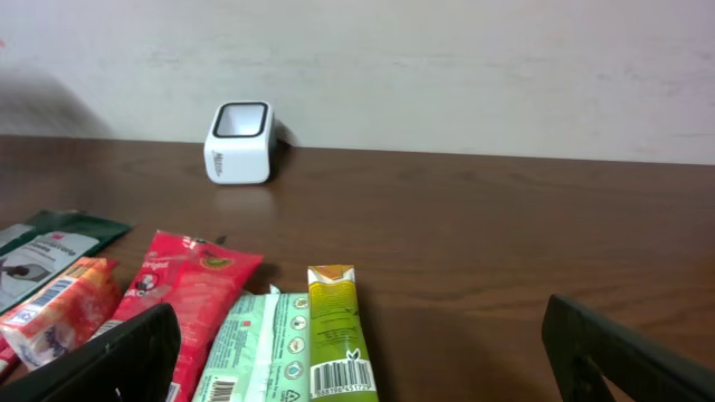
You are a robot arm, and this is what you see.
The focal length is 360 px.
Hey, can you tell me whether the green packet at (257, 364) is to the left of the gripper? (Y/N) Y.
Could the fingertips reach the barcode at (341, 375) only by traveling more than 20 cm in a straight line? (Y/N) N.
